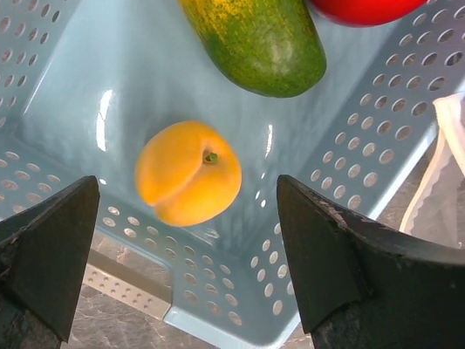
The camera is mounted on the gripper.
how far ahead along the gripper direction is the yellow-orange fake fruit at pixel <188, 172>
Estimated 0.025 m.
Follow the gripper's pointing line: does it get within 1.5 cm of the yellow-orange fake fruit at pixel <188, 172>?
no
